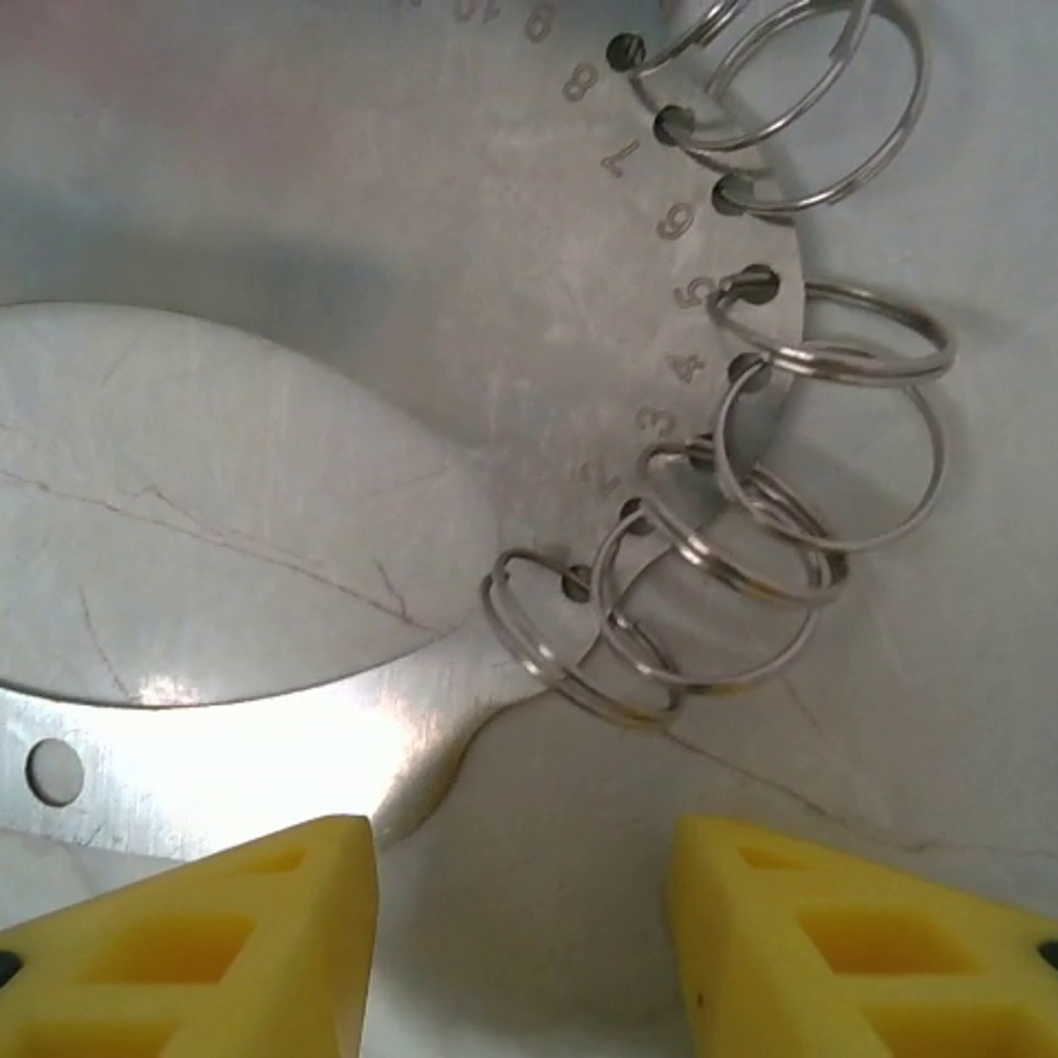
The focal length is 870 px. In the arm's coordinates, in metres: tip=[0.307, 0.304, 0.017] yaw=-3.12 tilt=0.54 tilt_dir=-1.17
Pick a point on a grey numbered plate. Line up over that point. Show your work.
Grey numbered plate: pixel (413, 192)
Going straight down, the gripper lands at: (531, 843)
Error right in the picture ≈ -0.012 m
Error up in the picture ≈ 0.075 m
Picture right, in the arm's axes = (cos(yaw), sin(yaw)) = (cos(-3.12), sin(-3.12)) = (-1.000, -0.022)
Picture up, in the arm's axes = (-sin(yaw), cos(yaw)) = (0.022, -1.000)
Move = error right × picture right + error up × picture up = -0.012 × (-1.000, -0.022) + 0.075 × (0.022, -1.000) = (0.014, -0.075) m
Goal = tip + move = (0.307, 0.304) + (0.014, -0.075) = (0.321, 0.229) m
Length of the move = √(0.014² + (-0.075)²) = 0.076 m
Already lined up (within 0.02 m)? 0.076 ≥ 0.02, so no
